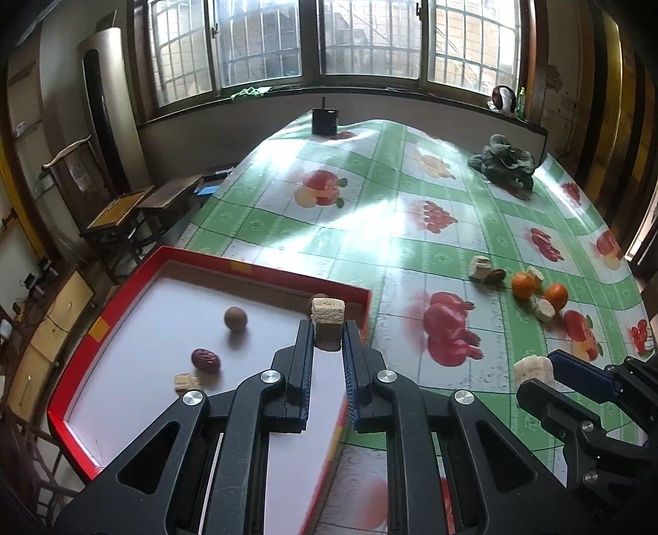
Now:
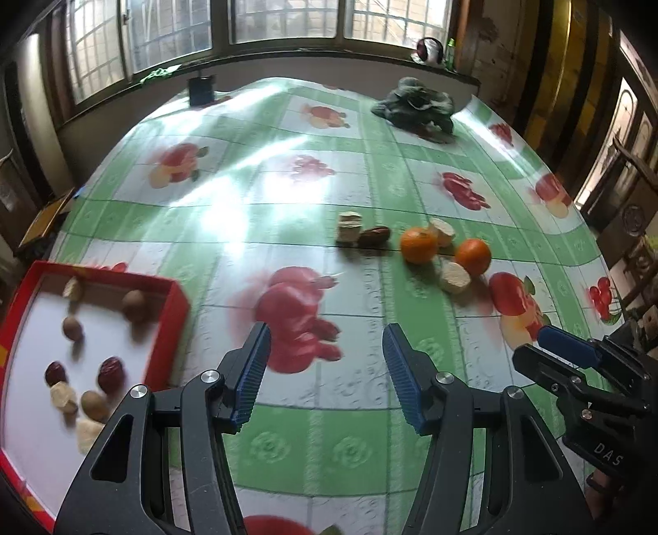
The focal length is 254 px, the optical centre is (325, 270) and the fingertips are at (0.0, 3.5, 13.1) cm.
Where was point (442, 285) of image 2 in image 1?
[537, 315]
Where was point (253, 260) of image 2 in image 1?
[413, 283]
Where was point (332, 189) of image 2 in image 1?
[458, 235]
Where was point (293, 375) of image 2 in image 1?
[454, 368]
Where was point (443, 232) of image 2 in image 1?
[538, 277]
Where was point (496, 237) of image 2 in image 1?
[568, 284]
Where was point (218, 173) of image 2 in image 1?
[360, 205]
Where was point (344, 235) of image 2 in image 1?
[478, 273]
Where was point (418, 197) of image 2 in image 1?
[516, 248]
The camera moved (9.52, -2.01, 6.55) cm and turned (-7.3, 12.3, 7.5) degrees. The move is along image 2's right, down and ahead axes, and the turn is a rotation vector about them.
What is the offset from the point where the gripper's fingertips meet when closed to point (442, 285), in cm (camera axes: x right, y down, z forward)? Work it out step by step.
Match in image 1: (537, 315)
Lens distortion: too large to triangulate
Depth ~ 19.2 cm
Right of the camera ~ 9.6 cm
Down from the camera ~ 1.3 cm
From the fingertips = (right, down, depth) - fingertips = (9.6, 1.3, 19.2) - (0.0, 3.5, 13.1) = (9.6, -2.2, 6.1) cm
Would closing now pinch that exact spot? no
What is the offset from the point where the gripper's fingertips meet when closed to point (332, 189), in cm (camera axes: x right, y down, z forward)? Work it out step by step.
Match in image 1: (458, 235)
Lens distortion: too large to triangulate
Depth ~ 27.1 cm
Right of the camera ~ 0.8 cm
Down from the camera ~ -9.0 cm
From the fingertips = (right, down, depth) - fingertips = (0.8, -9.0, 27.1) - (0.0, 3.5, 13.1) = (0.8, -12.5, 14.0) cm
Would closing now pinch that exact spot? no
